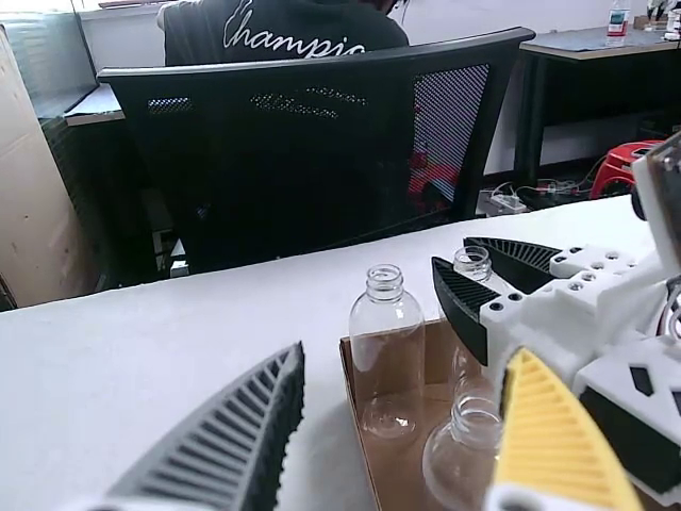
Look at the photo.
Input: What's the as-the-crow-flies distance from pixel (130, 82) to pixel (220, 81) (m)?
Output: 0.111 m
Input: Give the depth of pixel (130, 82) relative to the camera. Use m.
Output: 0.594 m
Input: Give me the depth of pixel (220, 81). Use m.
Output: 0.591 m
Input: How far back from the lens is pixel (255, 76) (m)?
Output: 0.593 m
